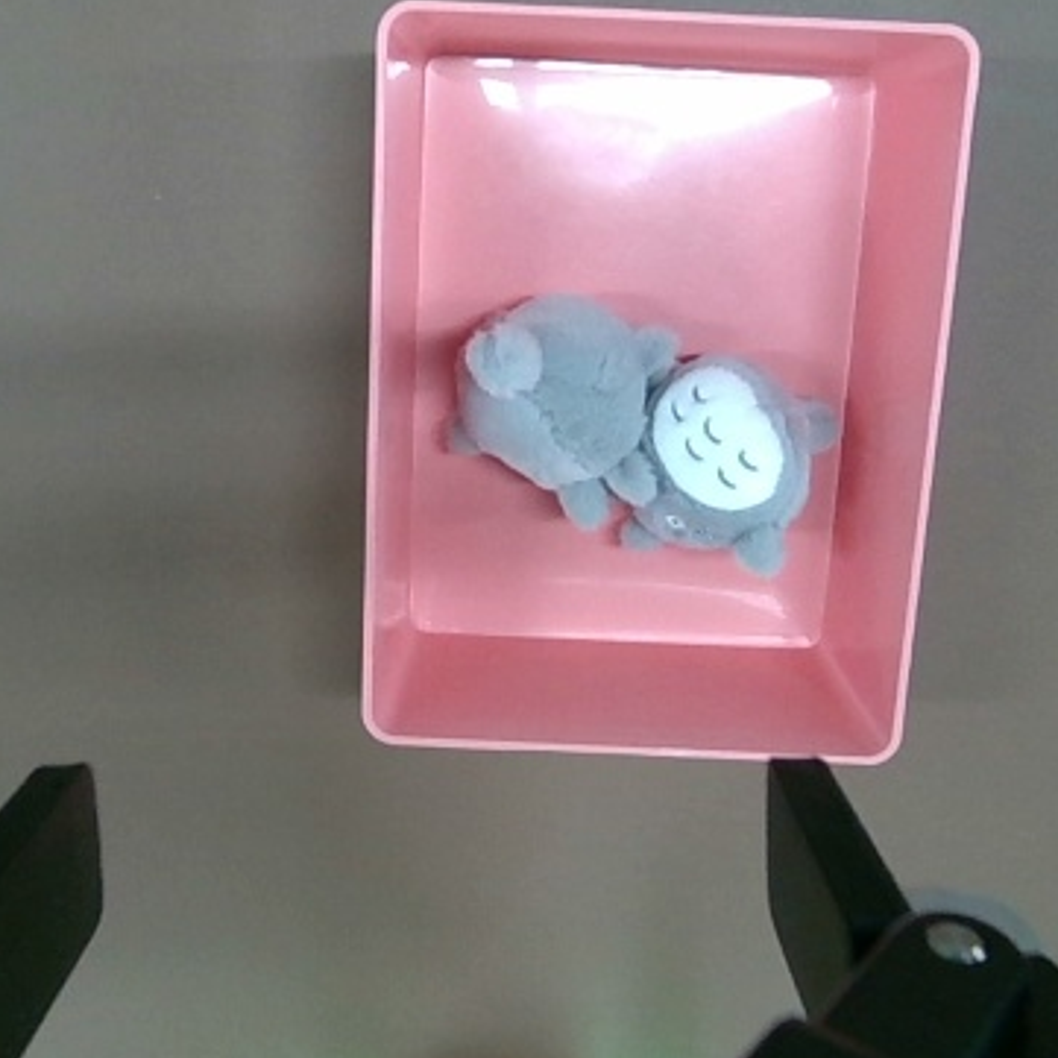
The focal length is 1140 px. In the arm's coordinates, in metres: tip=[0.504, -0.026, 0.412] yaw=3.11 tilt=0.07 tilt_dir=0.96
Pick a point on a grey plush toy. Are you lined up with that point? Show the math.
Grey plush toy: pixel (555, 376)
Going straight down, the gripper lands at: (502, 378)
Offset right in the picture ≈ 0.023 m
Offset up in the picture ≈ -0.003 m
Picture right, in the arm's axes = (cos(yaw), sin(yaw)) = (cos(3.11), sin(3.11)) = (-1.000, 0.032)
Picture up, in the arm's axes = (-sin(yaw), cos(yaw)) = (-0.032, -1.000)
Move = offset right · picture right + offset up · picture up = 0.023 · (-1.000, 0.032) + (-0.003) · (-0.032, -1.000) = (-0.023, 0.004) m
New position = tip + move = (0.504, -0.026) + (-0.023, 0.004) = (0.481, -0.022) m
Distance to move = √((-0.023)² + 0.004²) = 0.023 m
Lined up (within 0.02 m)? 0.023 ≥ 0.02, so no
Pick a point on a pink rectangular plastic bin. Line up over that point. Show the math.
Pink rectangular plastic bin: pixel (745, 180)
Going straight down, the gripper lands at: (502, 378)
Offset right in the picture ≈ 0.116 m
Offset up in the picture ≈ 0.082 m
Picture right, in the arm's axes = (cos(yaw), sin(yaw)) = (cos(3.11), sin(3.11)) = (-1.000, 0.032)
Picture up, in the arm's axes = (-sin(yaw), cos(yaw)) = (-0.032, -1.000)
Move = offset right · picture right + offset up · picture up = 0.116 · (-1.000, 0.032) + 0.082 · (-0.032, -1.000) = (-0.119, -0.078) m
New position = tip + move = (0.504, -0.026) + (-0.119, -0.078) = (0.385, -0.104) m
Distance to move = √((-0.119)² + (-0.078)²) = 0.142 m
Lined up before the move (within 0.02 m)? 0.142 ≥ 0.02, so no
